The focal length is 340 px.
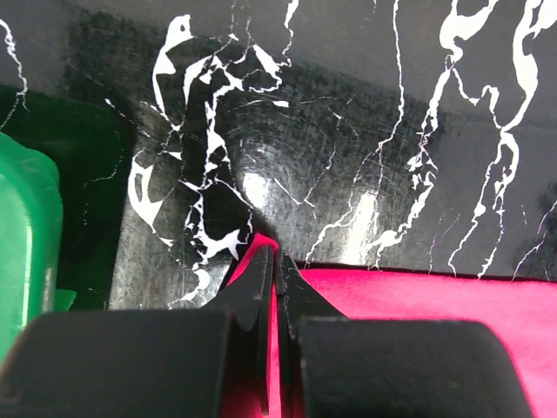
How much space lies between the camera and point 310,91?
0.137m

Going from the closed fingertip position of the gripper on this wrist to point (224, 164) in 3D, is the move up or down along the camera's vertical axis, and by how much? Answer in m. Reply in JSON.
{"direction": "up", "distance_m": 0.039}

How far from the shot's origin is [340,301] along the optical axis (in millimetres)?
175

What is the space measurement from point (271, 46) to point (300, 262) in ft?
0.310

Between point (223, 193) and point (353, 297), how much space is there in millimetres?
89

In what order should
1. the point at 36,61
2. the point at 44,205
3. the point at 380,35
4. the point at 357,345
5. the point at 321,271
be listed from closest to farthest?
1. the point at 357,345
2. the point at 44,205
3. the point at 36,61
4. the point at 380,35
5. the point at 321,271

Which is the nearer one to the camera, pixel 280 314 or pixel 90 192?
pixel 280 314

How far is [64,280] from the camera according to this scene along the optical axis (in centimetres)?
13.5

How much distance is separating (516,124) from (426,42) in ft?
0.227

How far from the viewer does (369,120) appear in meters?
0.149

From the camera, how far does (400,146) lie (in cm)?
15.7

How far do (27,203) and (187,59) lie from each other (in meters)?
0.079

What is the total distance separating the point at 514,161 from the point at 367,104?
0.095 m

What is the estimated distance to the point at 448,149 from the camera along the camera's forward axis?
165 mm

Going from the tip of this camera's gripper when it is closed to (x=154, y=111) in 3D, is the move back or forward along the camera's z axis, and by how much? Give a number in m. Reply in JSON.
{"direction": "back", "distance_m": 0.025}

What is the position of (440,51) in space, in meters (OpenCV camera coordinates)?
(0.070, -0.070, 0.147)

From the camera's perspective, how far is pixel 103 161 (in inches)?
4.93

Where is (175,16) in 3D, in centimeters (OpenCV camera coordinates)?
(-3.6, -6.8, 11.6)

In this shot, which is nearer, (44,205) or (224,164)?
(44,205)

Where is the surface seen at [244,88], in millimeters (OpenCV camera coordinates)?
(-13, -48, 130)

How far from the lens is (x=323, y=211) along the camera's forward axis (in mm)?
157

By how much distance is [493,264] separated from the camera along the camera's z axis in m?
0.199

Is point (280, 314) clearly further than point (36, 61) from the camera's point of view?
No

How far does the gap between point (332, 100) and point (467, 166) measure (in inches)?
3.27

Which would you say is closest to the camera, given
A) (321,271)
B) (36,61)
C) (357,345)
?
(357,345)

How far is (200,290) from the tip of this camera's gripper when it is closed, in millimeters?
38

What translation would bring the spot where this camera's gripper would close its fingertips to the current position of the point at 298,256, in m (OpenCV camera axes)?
(0.011, 0.002, 0.012)
